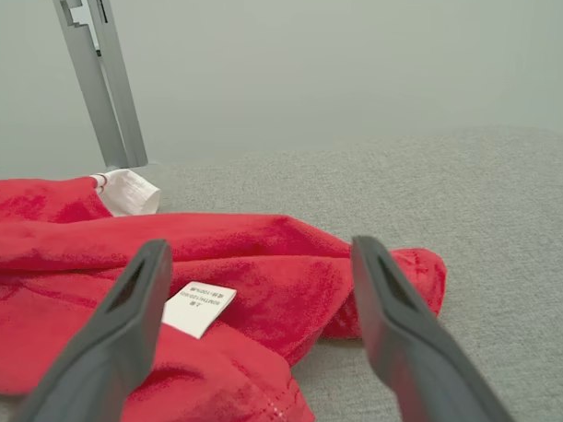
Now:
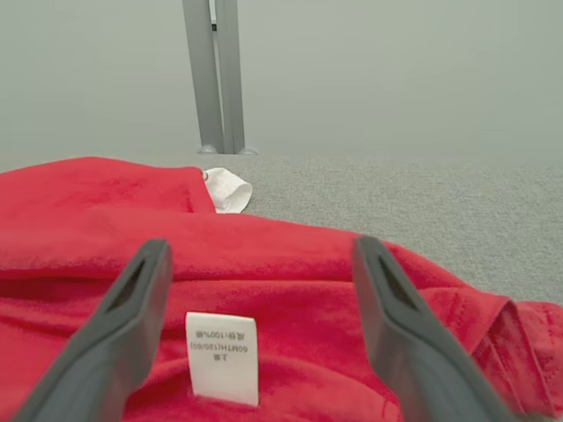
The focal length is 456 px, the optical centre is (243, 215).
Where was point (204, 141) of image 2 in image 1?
[106, 157]
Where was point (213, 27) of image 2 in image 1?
[97, 52]
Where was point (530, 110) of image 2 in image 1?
[394, 94]
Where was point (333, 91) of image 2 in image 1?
[220, 99]
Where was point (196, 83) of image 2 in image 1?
[90, 107]
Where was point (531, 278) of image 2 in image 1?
[369, 230]
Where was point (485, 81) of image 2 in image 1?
[351, 74]
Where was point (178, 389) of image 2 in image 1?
hidden
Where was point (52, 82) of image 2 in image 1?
out of view
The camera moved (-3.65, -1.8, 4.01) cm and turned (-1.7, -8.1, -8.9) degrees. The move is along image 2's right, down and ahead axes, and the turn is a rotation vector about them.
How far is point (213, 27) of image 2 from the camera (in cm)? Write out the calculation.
Same point in image 1: (97, 52)
Lens distortion: small
Without the rotation = (97, 52) rotated by (1.7, 8.1, 8.9) degrees = (191, 26)
Disparity in x = 191 - 213 = -22 px
Pixels from centre = 191 - 243 = -52 px
Depth = (focal length × move right - pixels from centre × move ahead) / disparity = (456 × (-3.65) - (-52) × 4.01) / (-22) = (-1664.4 - (-208.52)) / (-22) = -1455.88 / (-22) = 66.2 cm
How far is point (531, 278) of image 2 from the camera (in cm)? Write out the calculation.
Same point in image 1: (369, 230)
Lens distortion: small
Without the rotation = (369, 230) rotated by (1.7, 8.1, 8.9) degrees = (438, 242)
Disparity in x = 438 - 531 = -93 px
Pixels from centre = 438 - 243 = 195 px
Depth = (focal length × move right - pixels from centre × move ahead) / disparity = (456 × (-3.65) - 195 × 4.01) / (-93) = (-1664.4 - 781.95) / (-93) = -2446.35 / (-93) = 26.3 cm
